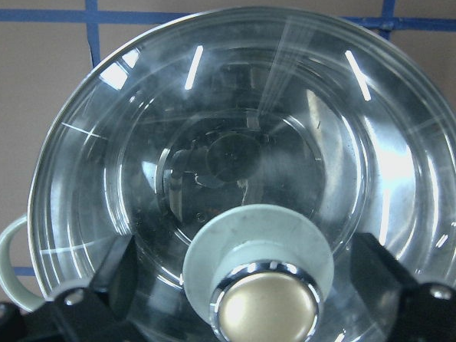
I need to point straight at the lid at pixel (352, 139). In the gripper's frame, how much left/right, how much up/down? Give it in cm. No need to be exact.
8 to the right / 3 up

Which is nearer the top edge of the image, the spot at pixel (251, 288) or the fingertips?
the fingertips

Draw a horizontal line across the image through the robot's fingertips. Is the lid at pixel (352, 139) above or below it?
above

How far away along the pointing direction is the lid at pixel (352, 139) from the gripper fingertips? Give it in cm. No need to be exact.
10

